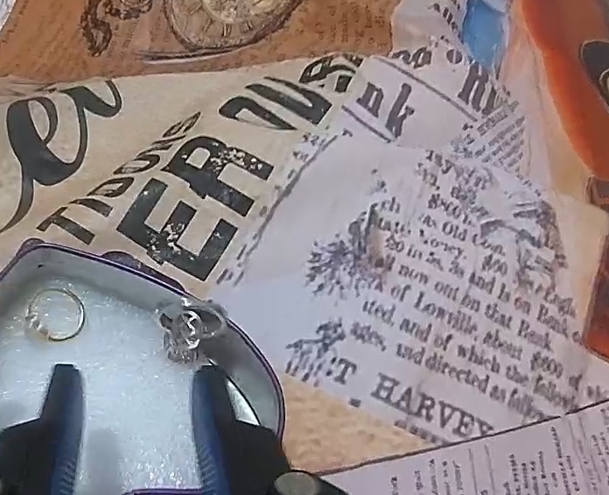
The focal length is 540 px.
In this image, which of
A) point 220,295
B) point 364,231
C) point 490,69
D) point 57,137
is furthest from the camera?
point 490,69

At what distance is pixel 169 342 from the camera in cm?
16.3

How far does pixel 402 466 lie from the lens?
17.0cm

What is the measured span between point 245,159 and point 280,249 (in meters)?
0.04

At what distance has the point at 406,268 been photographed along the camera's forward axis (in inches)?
8.60

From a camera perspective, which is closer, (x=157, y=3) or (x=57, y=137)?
(x=57, y=137)

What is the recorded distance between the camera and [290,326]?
0.652 ft

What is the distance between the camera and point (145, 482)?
130mm

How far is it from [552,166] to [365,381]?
0.25 m

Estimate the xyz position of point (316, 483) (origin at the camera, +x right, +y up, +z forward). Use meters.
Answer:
(0.004, -0.038, 0.083)

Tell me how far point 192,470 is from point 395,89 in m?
0.26

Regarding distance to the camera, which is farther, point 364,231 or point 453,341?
point 364,231

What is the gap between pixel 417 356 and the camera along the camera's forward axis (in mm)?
199

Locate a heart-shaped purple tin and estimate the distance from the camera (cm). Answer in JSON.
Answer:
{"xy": [265, 373], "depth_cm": 15.3}

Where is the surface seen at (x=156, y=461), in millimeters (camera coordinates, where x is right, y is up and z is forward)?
(-38, -58, 135)

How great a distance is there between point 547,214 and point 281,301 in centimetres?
14.6

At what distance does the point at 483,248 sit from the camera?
23.1 centimetres

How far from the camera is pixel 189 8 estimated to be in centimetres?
45.4
